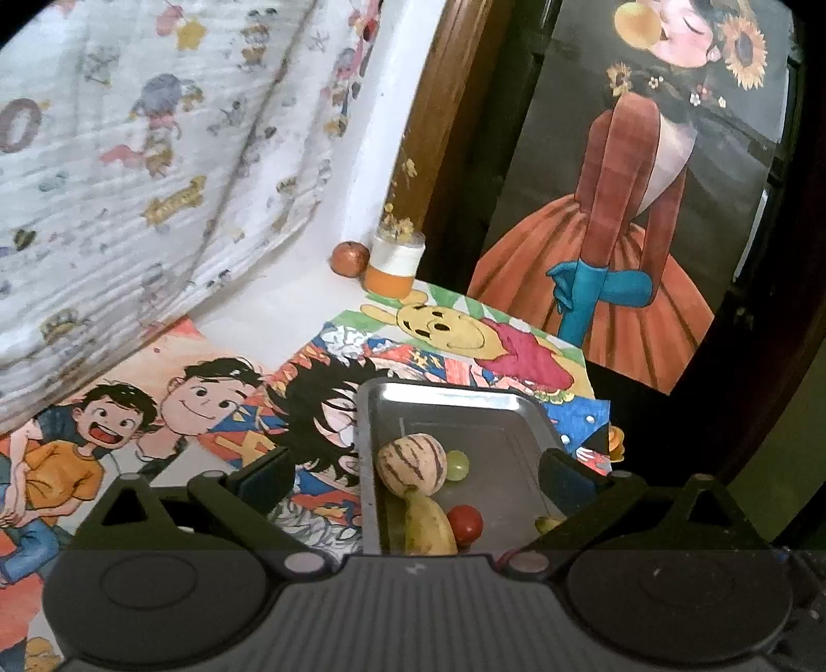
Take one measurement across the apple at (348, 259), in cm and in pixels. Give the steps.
Real size ≈ 6.3 cm
Edges: (343, 276), (355, 241)
Apparent size = √((355 - 343)² + (276 - 241)²) = 37 px
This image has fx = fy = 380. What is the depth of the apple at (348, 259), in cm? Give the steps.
Distance = focal length × real size / apparent size = 380 × 6.3 / 37 = 64.7 cm
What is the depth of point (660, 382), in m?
0.836
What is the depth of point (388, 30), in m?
0.468
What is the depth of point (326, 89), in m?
0.383
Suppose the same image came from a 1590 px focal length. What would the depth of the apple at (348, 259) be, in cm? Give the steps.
Distance = focal length × real size / apparent size = 1590 × 6.3 / 37 = 270.7 cm
